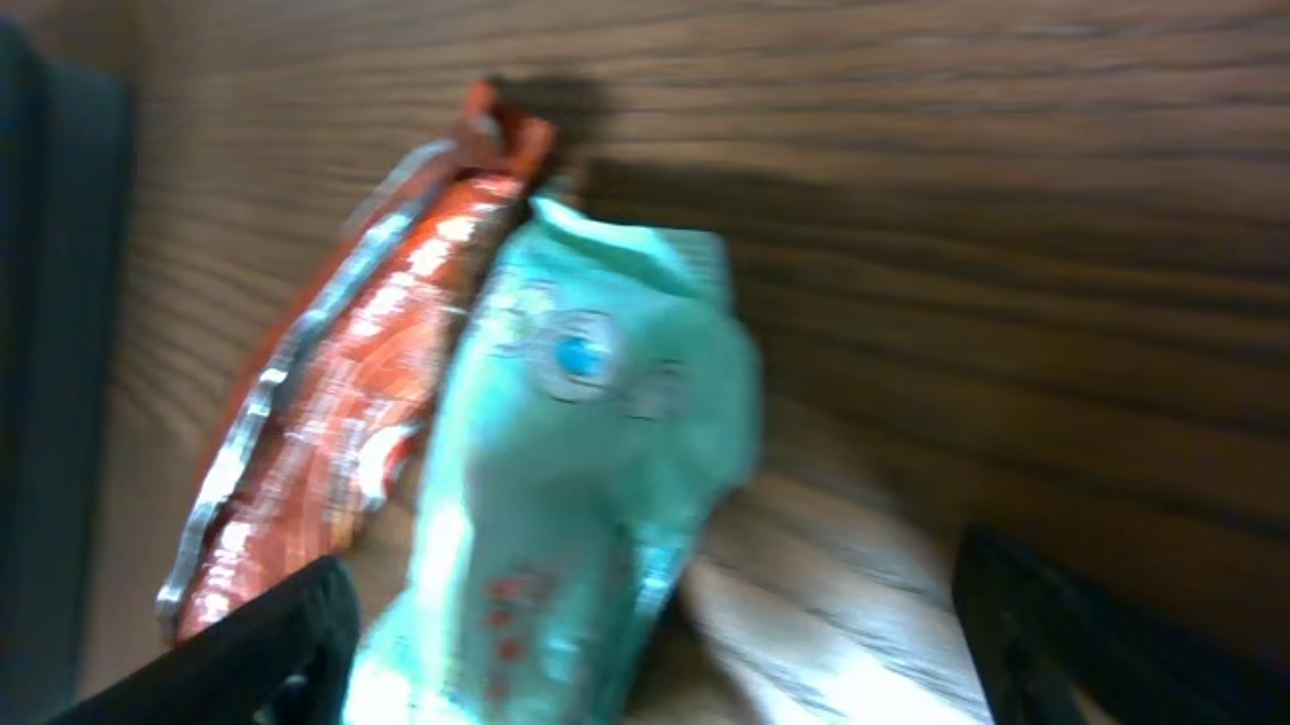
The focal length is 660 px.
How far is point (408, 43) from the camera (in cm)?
17.5
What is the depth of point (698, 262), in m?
0.10
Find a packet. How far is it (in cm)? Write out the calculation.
Pixel: (337, 393)
Edges: (274, 332), (426, 412)
Size in the image = √((426 − 274)² + (412 − 332)²) = 172 px
Real size ≈ 3.6 cm
Distance from the camera = focal length × real size / size in the image = 660 × 3.6 / 172 = 13.8 cm
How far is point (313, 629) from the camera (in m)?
0.08
